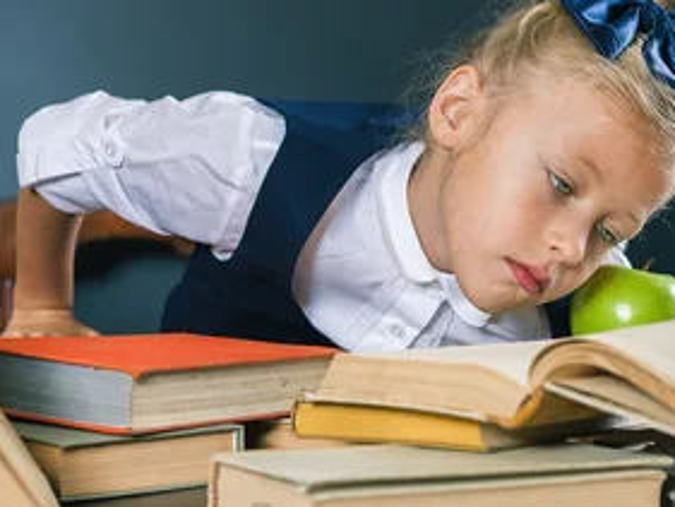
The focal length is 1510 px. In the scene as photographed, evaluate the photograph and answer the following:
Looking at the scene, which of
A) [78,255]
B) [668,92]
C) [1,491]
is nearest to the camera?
[1,491]

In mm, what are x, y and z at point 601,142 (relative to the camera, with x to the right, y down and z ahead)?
(269, -112, 1548)

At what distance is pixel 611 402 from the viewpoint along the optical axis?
0.70 m

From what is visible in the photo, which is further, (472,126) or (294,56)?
(294,56)

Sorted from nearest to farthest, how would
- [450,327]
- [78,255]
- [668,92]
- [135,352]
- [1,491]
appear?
[1,491]
[135,352]
[668,92]
[450,327]
[78,255]

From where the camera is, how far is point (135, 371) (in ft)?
2.58

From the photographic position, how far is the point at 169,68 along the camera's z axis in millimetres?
2552

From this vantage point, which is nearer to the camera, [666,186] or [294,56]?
[666,186]

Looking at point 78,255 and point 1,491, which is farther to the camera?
point 78,255

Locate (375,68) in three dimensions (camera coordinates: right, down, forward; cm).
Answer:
(7, -32, 266)

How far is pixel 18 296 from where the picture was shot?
6.21ft

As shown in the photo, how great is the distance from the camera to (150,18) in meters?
2.54

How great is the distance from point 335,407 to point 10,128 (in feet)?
5.90

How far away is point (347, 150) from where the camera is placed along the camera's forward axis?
72.1 inches

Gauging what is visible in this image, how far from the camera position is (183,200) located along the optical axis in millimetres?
1796

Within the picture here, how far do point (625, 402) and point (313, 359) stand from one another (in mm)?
243

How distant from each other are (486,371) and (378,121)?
3.98 feet

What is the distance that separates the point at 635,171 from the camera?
5.03ft

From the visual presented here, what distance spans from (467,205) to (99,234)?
85 centimetres

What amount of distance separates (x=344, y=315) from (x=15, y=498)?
117cm

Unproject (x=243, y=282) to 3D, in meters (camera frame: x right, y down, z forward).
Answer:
(-0.12, 0.04, 1.86)

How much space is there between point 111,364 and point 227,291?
1048 millimetres

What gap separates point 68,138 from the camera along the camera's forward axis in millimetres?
1895
